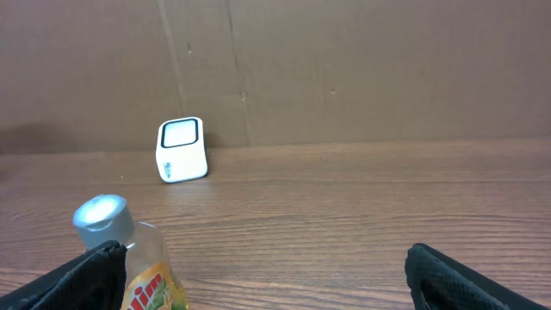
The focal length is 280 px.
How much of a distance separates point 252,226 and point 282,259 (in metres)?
0.08

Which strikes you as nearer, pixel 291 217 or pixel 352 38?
pixel 291 217

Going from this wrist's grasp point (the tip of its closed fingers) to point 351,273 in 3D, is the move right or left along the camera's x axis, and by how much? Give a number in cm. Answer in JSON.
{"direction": "right", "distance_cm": 8.7}

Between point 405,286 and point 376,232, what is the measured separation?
0.08 metres

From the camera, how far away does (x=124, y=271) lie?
0.313ft

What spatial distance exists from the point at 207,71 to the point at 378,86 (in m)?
0.36

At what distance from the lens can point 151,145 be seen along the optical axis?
0.71 metres

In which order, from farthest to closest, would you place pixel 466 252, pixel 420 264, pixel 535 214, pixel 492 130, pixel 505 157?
pixel 492 130
pixel 505 157
pixel 535 214
pixel 466 252
pixel 420 264

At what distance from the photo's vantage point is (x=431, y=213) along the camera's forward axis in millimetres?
380

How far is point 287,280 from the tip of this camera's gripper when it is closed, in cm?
23.8

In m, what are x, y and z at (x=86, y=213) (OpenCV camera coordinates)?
(-0.124, 0.040, 0.184)

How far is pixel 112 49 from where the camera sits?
0.61m

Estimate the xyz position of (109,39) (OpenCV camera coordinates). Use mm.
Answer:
(-356, -250, 604)

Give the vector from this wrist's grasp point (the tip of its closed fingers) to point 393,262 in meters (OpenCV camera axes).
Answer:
(0.136, 0.088, 0.219)

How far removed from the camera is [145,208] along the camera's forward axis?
1.519ft

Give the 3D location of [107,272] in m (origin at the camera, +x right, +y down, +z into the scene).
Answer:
(-0.051, 0.036, 0.085)

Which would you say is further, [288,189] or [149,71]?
[149,71]

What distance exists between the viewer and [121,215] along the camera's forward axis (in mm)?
188

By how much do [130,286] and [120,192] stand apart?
1.246 feet

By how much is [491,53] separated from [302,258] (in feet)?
1.66

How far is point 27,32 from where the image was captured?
62.8cm

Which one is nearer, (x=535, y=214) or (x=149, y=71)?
(x=535, y=214)

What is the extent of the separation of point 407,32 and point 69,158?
823 millimetres

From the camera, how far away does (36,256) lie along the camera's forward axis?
0.38 m

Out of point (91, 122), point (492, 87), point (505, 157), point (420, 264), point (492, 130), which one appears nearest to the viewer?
point (420, 264)

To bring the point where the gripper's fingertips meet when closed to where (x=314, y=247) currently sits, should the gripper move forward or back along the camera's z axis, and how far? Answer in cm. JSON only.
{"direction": "forward", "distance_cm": 25.3}

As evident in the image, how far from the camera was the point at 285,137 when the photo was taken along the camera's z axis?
2.099 ft
